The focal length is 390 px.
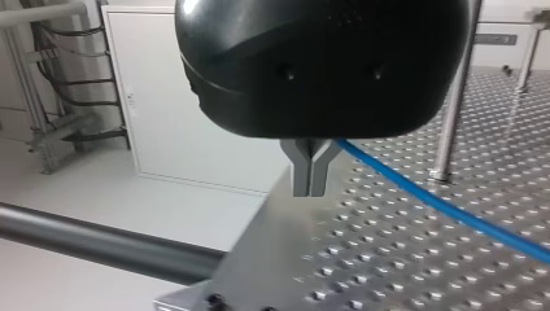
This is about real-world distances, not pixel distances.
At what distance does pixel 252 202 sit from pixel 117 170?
2.282 feet

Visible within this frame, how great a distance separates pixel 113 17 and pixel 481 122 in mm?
1375

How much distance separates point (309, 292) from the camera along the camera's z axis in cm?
22.1

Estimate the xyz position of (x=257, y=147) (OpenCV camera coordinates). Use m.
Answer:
(-0.084, -0.079, 1.498)

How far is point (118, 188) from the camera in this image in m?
1.656

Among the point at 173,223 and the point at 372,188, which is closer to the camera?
the point at 372,188

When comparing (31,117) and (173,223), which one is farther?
(31,117)

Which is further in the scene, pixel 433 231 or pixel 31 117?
pixel 31 117

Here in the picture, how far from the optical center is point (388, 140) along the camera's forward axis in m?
0.417

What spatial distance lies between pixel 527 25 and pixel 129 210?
142.1 centimetres

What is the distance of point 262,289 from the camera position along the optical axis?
22.3 centimetres

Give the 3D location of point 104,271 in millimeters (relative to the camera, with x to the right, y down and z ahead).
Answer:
(-539, 319, 1218)

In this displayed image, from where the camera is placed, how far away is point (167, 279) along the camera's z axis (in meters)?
0.291

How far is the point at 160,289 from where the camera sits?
3.778 ft

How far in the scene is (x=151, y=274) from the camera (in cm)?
29.6

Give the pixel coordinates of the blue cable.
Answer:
[401,176]

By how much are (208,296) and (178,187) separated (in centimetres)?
149.3

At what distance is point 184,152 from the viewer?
1.620 meters
